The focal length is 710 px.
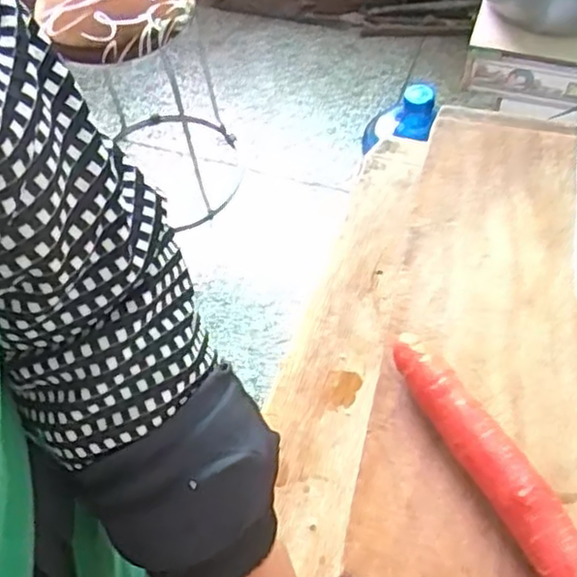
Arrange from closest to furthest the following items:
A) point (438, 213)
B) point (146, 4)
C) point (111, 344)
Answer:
point (111, 344) → point (438, 213) → point (146, 4)

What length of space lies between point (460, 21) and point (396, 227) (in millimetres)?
1425

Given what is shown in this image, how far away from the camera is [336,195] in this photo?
1.644 m

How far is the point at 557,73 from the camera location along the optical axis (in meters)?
0.884

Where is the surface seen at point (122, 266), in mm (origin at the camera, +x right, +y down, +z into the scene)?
(-67, -9, 284)

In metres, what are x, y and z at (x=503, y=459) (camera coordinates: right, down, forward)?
(0.130, 0.103, 0.432)

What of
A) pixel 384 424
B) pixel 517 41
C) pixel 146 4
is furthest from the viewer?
pixel 146 4

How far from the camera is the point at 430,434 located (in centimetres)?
47.9

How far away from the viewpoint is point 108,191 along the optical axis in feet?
0.880

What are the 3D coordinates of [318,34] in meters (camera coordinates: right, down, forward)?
(0.082, -0.701, 1.927)

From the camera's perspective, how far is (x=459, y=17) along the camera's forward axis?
5.983ft

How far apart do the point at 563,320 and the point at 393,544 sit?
20.5cm

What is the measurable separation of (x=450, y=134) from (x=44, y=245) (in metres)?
0.444

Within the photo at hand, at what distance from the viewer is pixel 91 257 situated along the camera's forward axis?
27.7cm

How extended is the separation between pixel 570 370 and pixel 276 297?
3.313 feet

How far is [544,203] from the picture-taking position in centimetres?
56.6

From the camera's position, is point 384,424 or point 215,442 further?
point 384,424

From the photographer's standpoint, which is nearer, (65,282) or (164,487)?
(65,282)

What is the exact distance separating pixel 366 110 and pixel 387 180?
1.139 m

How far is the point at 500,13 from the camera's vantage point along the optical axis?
0.878m

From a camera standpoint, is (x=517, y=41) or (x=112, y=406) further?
(x=517, y=41)

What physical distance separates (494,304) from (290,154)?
4.025 ft

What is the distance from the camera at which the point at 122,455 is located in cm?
31.3
